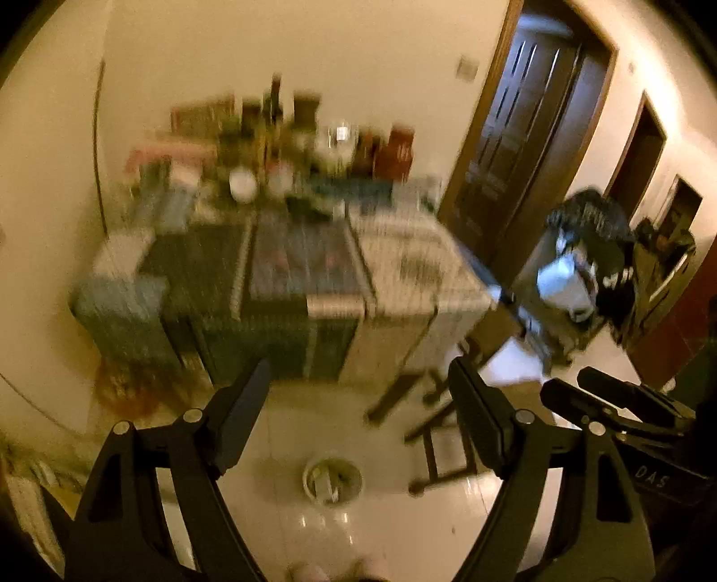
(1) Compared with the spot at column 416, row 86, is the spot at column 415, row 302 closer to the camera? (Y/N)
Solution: Y
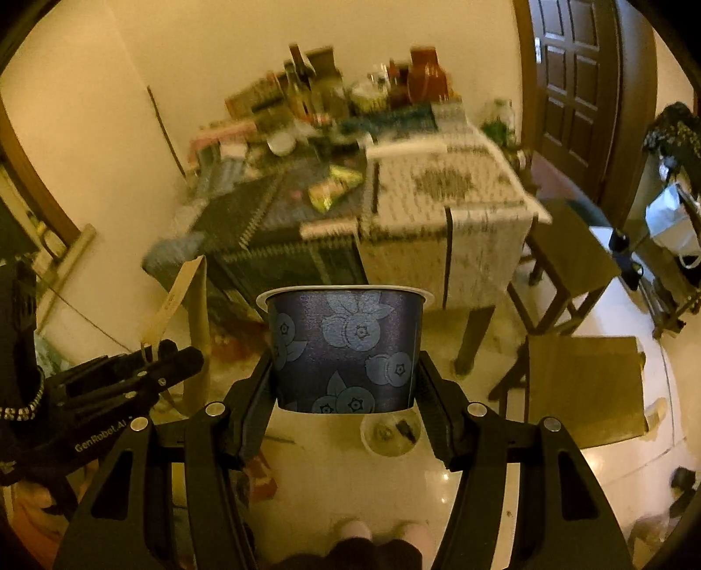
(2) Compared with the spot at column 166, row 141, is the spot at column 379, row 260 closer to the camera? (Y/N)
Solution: Y
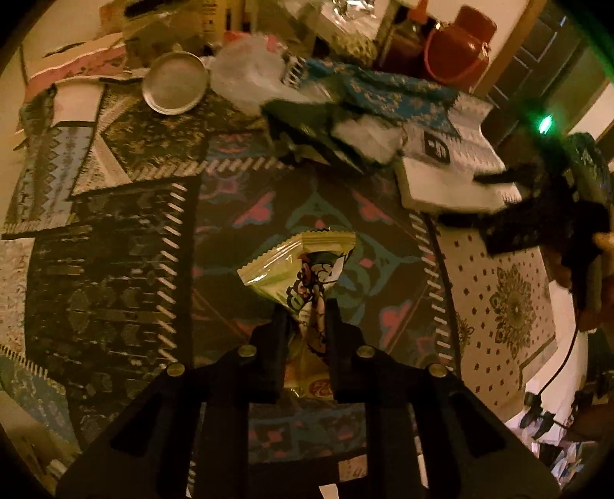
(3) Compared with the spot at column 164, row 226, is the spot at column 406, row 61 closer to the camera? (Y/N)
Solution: N
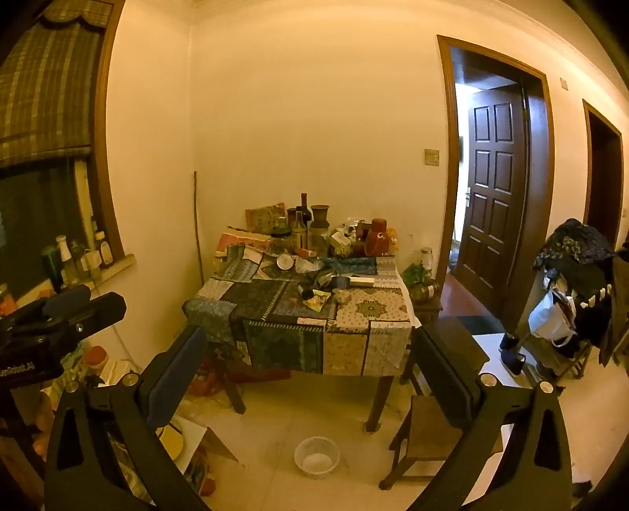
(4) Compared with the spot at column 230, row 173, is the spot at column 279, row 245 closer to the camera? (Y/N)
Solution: Y
